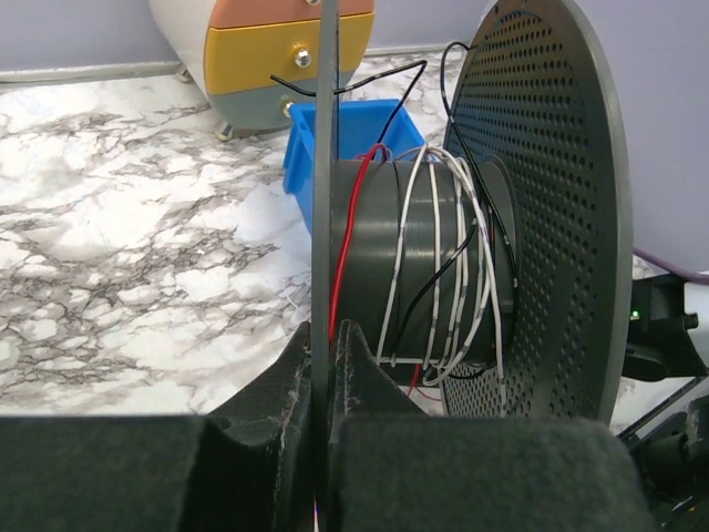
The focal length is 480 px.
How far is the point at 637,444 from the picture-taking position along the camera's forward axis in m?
0.565

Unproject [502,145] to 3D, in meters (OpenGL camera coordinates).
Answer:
(0.050, 0.040, -0.161)

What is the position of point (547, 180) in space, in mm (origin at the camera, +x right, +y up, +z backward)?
(52, 23, -129)

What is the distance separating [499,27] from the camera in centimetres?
17.1

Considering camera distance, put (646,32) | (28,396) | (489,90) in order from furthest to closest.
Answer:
(646,32), (28,396), (489,90)

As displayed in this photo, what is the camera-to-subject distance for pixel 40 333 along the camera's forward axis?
45.2 centimetres

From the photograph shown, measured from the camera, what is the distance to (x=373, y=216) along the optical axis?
15.5cm

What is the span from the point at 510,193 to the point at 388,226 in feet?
0.134

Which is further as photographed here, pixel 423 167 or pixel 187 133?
pixel 187 133

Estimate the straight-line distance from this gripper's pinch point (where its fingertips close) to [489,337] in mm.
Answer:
51

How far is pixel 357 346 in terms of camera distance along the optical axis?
117mm

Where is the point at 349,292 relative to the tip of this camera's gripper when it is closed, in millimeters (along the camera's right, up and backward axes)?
(6, 12, -4)

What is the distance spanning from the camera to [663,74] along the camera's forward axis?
28.21 inches

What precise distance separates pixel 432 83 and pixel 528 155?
31.06 inches

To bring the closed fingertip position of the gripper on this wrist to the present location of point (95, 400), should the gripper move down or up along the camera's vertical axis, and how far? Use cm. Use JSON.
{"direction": "down", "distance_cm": 10.3}

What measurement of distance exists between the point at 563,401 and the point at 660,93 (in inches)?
31.16

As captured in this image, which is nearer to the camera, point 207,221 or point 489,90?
point 489,90

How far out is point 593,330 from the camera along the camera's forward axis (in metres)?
0.107

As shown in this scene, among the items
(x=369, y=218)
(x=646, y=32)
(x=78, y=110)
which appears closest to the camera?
(x=369, y=218)

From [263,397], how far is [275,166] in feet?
1.945

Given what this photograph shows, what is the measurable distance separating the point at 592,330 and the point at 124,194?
1.857 feet

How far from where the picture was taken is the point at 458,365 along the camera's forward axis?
6.55 inches

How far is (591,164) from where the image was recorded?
0.110m

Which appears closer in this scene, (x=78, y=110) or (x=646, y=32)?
(x=78, y=110)

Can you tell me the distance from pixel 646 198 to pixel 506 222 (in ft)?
2.532

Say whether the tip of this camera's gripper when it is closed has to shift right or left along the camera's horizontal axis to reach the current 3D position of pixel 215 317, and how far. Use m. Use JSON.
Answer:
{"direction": "left", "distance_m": 0.141}

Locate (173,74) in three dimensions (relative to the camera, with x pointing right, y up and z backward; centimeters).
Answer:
(-26.1, 27.5, -69.1)
